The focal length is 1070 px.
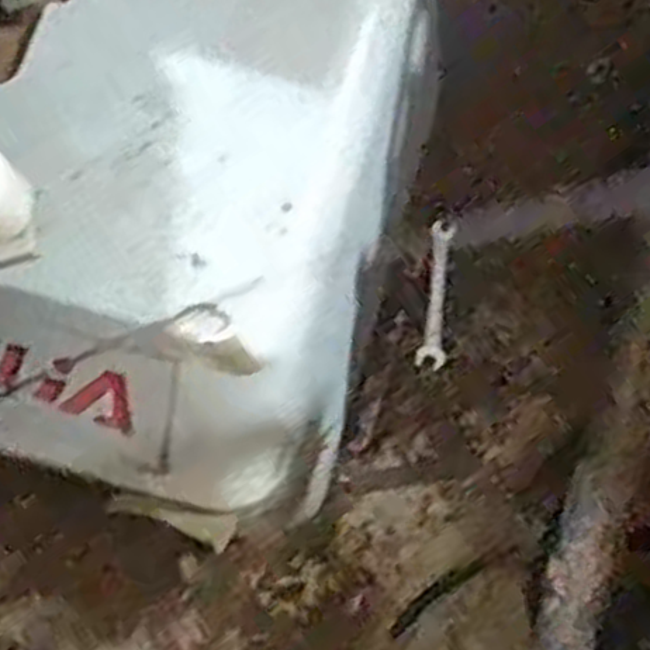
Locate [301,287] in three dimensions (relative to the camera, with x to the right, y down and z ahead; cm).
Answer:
(-1.1, -2.0, 56.9)

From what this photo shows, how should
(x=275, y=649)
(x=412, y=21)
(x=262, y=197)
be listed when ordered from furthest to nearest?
1. (x=275, y=649)
2. (x=412, y=21)
3. (x=262, y=197)

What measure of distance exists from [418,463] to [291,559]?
0.11 m

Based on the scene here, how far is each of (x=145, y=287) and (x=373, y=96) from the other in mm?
167

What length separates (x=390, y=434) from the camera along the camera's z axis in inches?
31.34

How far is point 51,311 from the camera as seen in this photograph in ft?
1.87

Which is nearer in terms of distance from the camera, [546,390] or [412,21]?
[412,21]

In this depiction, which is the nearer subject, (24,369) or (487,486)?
(24,369)

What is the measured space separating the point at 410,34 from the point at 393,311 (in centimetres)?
25.0

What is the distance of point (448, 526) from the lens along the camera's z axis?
786 mm

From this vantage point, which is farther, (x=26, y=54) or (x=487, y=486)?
(x=487, y=486)

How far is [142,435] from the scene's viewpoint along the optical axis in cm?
58.3

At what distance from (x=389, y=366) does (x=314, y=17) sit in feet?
1.00

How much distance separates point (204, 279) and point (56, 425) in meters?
0.12

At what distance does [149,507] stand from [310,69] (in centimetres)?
25.3

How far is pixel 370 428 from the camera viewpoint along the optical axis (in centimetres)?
79.9

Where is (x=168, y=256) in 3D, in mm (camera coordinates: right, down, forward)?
(-79, -35, 562)

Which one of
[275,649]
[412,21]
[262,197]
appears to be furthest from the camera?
[275,649]

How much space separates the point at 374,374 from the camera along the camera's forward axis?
80.6cm

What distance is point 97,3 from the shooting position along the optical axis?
0.60 meters

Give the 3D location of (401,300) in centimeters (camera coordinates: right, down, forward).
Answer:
(6.0, -1.9, 81.5)

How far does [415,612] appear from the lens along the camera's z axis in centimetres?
78.0

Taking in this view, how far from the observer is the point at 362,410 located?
80.4 cm
